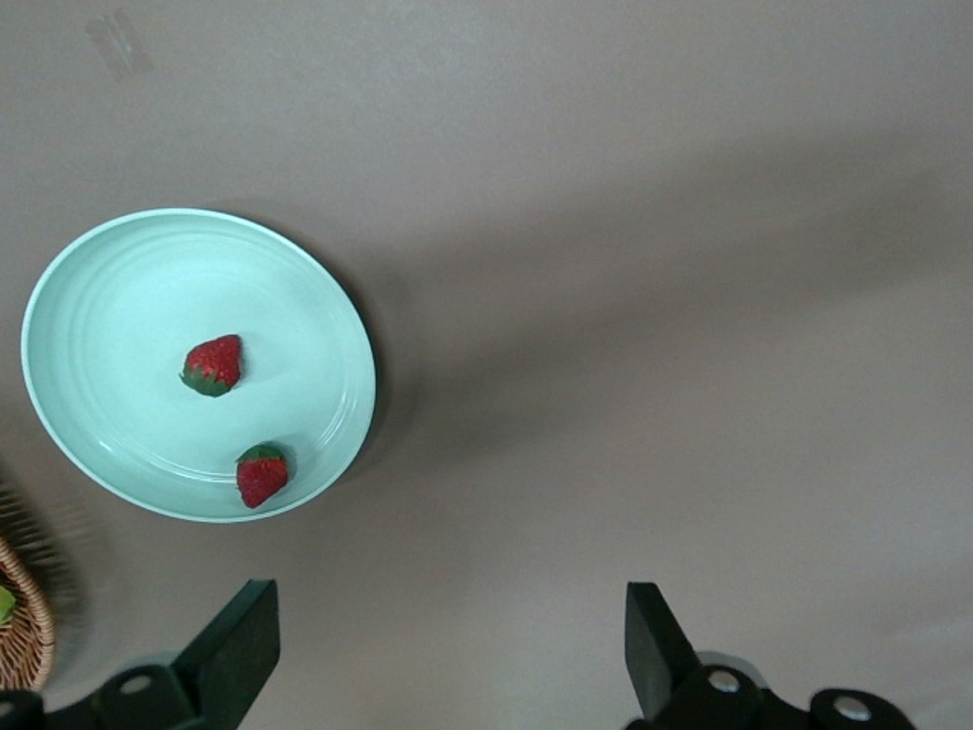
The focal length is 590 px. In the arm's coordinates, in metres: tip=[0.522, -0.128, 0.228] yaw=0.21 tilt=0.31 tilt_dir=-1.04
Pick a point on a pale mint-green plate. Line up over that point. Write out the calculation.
Pale mint-green plate: at (157, 282)
Going straight down, the gripper lands at: (436, 333)
Offset right in the picture ≈ -0.163 m
Offset up in the picture ≈ 0.043 m
Picture right, in the arm's axes = (cos(yaw), sin(yaw)) = (cos(0.21), sin(0.21)) = (0.978, 0.208)
Picture up, in the arm's axes = (-sin(yaw), cos(yaw)) = (-0.208, 0.978)
Move = offset right · picture right + offset up · picture up = -0.163 · (0.978, 0.208) + 0.043 · (-0.208, 0.978) = (-0.168, 0.008) m
Goal = tip + move = (0.522, -0.128) + (-0.168, 0.008) = (0.354, -0.120) m
Length of the move = √((-0.168)² + 0.008²) = 0.168 m
Lined up to begin with (within 0.02 m)? 0.168 ≥ 0.02, so no
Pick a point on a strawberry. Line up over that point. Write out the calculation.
Strawberry: at (210, 371)
Going straight down, the gripper lands at: (436, 333)
Offset right in the picture ≈ -0.132 m
Offset up in the picture ≈ -0.005 m
Picture right, in the arm's axes = (cos(yaw), sin(yaw)) = (cos(0.21), sin(0.21)) = (0.978, 0.208)
Picture up, in the arm's axes = (-sin(yaw), cos(yaw)) = (-0.208, 0.978)
Move = offset right · picture right + offset up · picture up = -0.132 · (0.978, 0.208) + (-0.005) · (-0.208, 0.978) = (-0.128, -0.032) m
Goal = tip + move = (0.522, -0.128) + (-0.128, -0.032) = (0.394, -0.160) m
Length of the move = √((-0.128)² + (-0.032)²) = 0.132 m
Lined up to begin with (within 0.02 m)? 0.132 ≥ 0.02, so no
